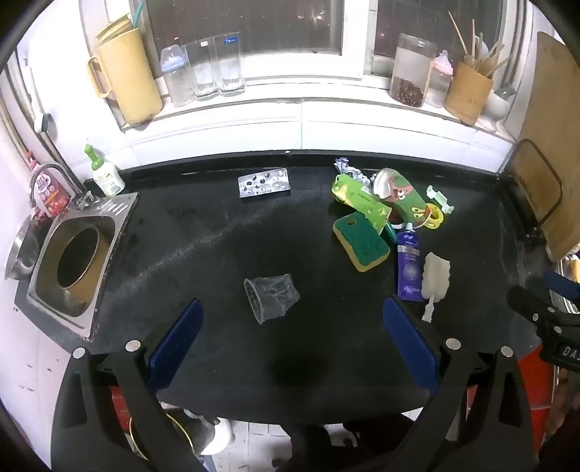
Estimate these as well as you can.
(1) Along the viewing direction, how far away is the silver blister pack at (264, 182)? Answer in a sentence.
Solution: From the viewpoint of this photo, the silver blister pack at (264, 182) is 485 millimeters away.
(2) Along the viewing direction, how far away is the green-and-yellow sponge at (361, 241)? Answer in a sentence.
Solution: From the viewpoint of this photo, the green-and-yellow sponge at (361, 241) is 367 millimeters away.
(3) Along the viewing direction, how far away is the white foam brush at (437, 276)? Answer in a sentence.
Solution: From the viewpoint of this photo, the white foam brush at (437, 276) is 324 millimeters away.
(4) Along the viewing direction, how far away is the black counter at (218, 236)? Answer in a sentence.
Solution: From the viewpoint of this photo, the black counter at (218, 236) is 418 millimeters away.
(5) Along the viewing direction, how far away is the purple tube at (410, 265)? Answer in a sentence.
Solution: From the viewpoint of this photo, the purple tube at (410, 265) is 355 millimeters away.
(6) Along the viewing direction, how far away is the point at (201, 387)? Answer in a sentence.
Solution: From the viewpoint of this photo, the point at (201, 387) is 266 millimeters away.
